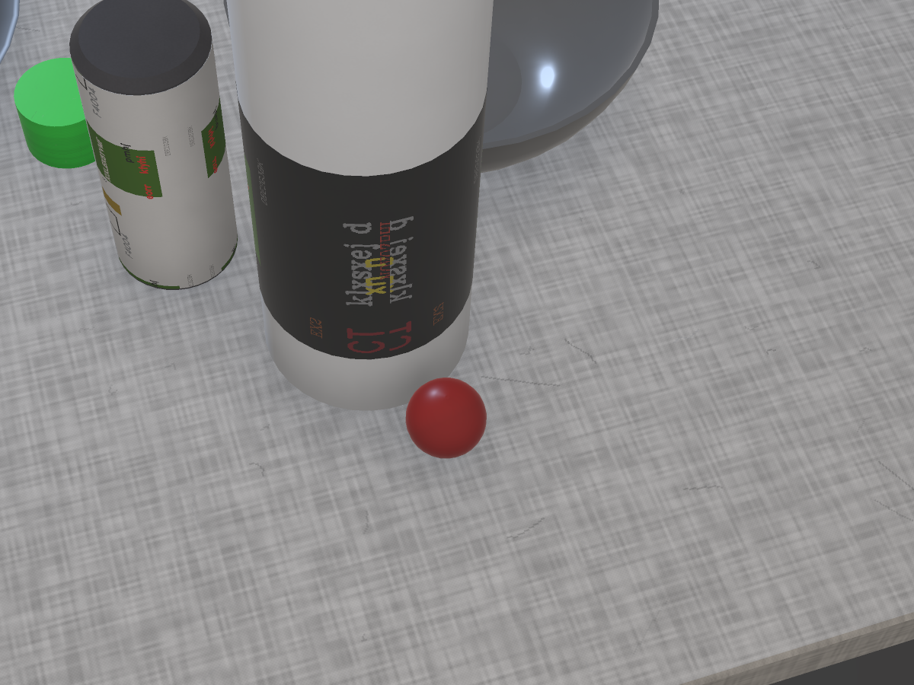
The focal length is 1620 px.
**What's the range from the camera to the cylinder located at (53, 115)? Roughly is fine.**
72 cm.

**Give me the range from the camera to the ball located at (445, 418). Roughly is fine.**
64 cm.

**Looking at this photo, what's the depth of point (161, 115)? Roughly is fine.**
61 cm.

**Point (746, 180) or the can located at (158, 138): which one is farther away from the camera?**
Point (746, 180).

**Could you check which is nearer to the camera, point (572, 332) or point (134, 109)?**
Point (134, 109).

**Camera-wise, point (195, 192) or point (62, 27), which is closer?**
Point (195, 192).

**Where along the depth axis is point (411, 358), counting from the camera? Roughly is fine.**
65 cm.

